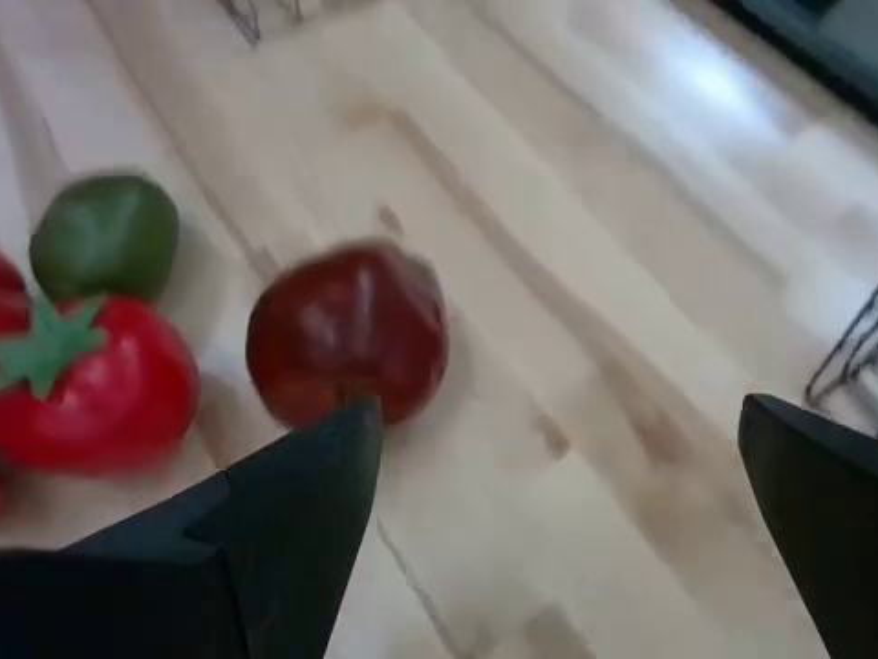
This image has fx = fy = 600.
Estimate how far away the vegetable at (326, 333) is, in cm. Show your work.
Real size: about 7.3 cm
Opposite edges: (248, 337), (447, 329)
Size in pixels = sqrt((447 - 248)^2 + (337 - 329)^2) = 199 px
Distance from the camera = focal length * real size / size in pixels = 600 * 7.3 / 199 = 22.0 cm
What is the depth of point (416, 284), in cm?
23.6
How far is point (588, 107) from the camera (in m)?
0.361
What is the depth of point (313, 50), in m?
0.377
